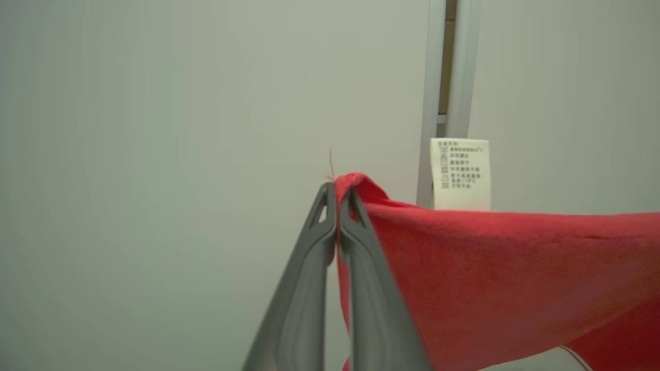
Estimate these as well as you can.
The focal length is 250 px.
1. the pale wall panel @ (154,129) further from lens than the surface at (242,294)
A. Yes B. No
B.
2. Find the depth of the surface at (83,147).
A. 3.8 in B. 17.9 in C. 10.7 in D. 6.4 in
B.
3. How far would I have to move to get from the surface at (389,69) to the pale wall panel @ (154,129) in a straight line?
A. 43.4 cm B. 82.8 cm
A.
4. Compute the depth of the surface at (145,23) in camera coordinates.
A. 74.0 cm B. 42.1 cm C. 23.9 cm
B.
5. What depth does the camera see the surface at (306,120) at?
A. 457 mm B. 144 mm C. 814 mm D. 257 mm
A.
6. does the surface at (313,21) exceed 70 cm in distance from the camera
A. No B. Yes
A.
